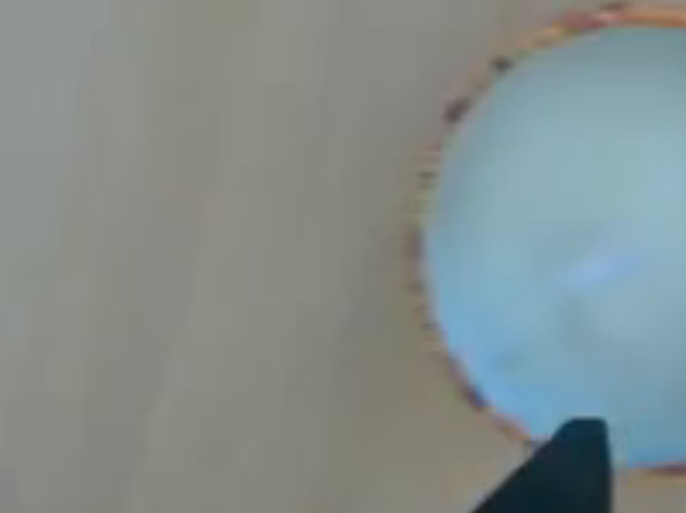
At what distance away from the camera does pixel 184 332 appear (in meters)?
0.19

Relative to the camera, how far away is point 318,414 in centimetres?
18.4

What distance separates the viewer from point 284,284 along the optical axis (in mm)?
183

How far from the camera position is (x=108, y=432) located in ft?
0.65

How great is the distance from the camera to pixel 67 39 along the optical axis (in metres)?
0.19

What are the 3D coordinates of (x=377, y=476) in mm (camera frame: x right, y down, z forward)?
(6, 36, 182)

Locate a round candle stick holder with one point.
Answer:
[649, 246]

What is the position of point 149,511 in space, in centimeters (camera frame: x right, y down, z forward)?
(-3.1, 4.3, 19.7)

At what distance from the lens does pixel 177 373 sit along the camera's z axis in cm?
19.3

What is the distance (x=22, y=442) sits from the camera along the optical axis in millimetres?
201

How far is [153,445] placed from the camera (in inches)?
7.69
